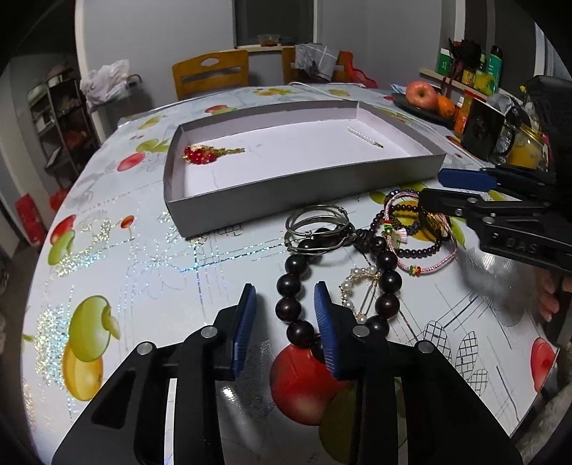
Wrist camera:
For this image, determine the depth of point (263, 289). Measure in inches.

5.3

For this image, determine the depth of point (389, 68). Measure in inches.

37.4

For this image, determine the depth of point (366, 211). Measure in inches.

7.1

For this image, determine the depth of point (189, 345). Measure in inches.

2.5

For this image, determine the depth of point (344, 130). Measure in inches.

11.7

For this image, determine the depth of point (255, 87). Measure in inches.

20.6

